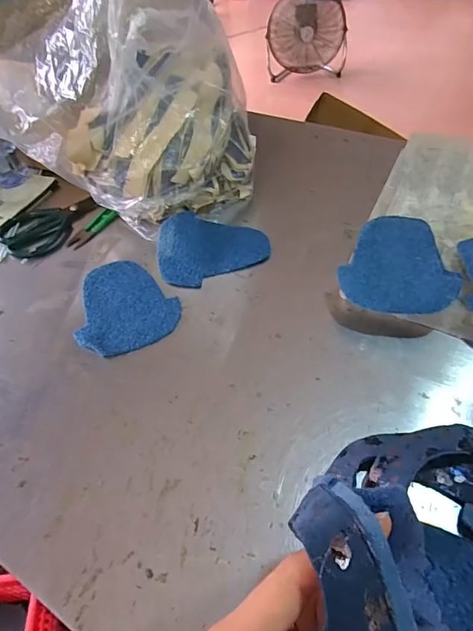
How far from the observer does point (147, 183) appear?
611 millimetres

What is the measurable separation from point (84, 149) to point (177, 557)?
50.6 cm

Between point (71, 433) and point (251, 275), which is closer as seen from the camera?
point (71, 433)

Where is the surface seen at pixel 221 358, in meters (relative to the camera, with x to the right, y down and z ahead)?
(-0.017, 0.049, 0.498)

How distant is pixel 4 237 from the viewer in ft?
2.241

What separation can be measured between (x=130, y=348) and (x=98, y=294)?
0.357 ft

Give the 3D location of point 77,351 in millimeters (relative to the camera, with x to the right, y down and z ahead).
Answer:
(-190, 43, 520)

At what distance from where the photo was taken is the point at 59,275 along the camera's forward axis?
24.38 inches

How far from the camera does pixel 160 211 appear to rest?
0.647m

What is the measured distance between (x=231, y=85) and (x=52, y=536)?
0.615 m

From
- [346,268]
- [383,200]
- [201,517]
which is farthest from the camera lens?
[383,200]

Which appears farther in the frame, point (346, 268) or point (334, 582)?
point (346, 268)

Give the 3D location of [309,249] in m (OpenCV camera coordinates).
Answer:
(0.103, -0.093, 0.608)

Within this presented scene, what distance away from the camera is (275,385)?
469 millimetres

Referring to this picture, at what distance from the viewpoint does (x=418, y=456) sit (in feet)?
1.223

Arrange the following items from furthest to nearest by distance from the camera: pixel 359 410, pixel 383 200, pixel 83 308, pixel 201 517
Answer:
pixel 383 200 > pixel 83 308 > pixel 359 410 > pixel 201 517

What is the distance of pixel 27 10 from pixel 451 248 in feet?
2.095

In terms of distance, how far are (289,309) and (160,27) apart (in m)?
0.406

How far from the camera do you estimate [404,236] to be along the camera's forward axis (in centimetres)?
54.5

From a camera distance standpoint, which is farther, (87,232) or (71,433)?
(87,232)

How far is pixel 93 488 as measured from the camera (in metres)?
0.416

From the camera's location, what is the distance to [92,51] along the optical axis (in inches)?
19.14

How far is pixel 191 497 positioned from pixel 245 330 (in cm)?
20.1
